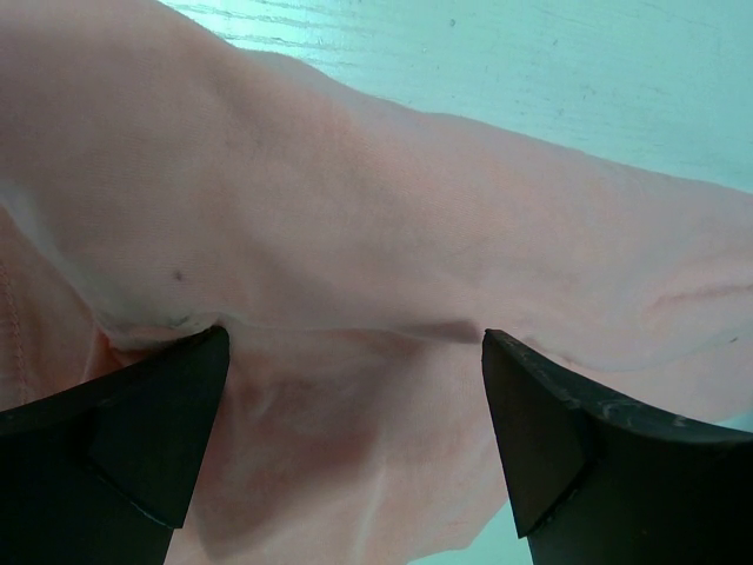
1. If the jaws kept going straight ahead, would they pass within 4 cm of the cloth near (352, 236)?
Yes
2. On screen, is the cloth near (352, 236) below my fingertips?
No
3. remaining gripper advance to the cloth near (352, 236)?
30 mm
